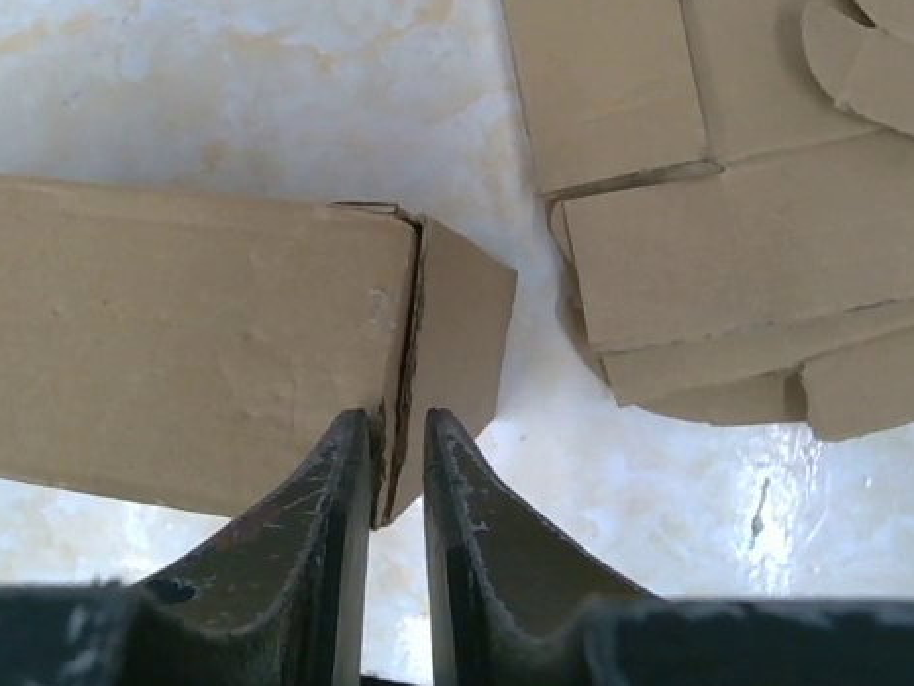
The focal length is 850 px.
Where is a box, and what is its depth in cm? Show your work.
Pixel: (99, 340)
Edge pixels: (28, 481), (54, 180)
Apparent span = √((54 - 28)² + (481 - 180)²) = 302 px
True span ≈ 5.9 cm
Depth = focal length · true span / apparent span = 850 · 5.9 / 302 = 16.6 cm
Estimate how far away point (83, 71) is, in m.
0.37
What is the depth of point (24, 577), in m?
0.38
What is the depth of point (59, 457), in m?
0.16
